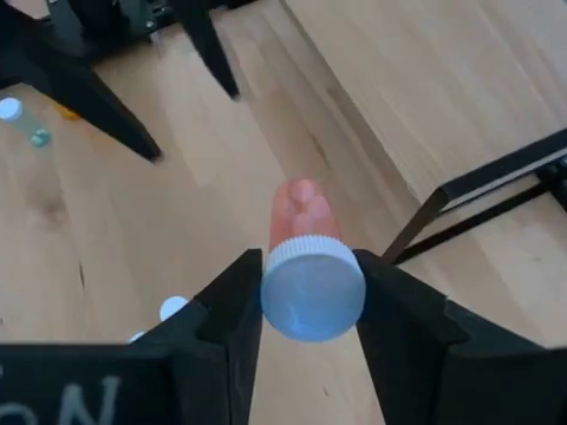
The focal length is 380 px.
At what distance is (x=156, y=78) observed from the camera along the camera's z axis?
1.577ft

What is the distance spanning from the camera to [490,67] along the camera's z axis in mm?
292

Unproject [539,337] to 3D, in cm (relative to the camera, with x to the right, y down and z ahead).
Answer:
(23.5, 11.4, 35.8)

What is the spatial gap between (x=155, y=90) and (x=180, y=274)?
0.241 meters

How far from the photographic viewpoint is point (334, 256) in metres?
0.088

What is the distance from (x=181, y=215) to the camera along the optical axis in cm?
40.9

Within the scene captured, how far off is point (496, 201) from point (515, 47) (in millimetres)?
165

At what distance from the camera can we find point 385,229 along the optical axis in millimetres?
400

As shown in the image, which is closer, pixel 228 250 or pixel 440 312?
pixel 440 312

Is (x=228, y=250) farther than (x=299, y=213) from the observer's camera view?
Yes

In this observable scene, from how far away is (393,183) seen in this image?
0.420 m

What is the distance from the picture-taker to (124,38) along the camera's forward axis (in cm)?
47.7

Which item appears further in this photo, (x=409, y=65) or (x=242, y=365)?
(x=409, y=65)

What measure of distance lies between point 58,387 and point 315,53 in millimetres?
318

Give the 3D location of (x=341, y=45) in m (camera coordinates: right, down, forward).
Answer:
(0.046, -0.134, 0.305)

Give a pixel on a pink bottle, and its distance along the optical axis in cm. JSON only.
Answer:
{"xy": [302, 215], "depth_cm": 10.8}

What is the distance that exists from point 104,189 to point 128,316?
148 mm

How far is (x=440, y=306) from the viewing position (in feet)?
0.251
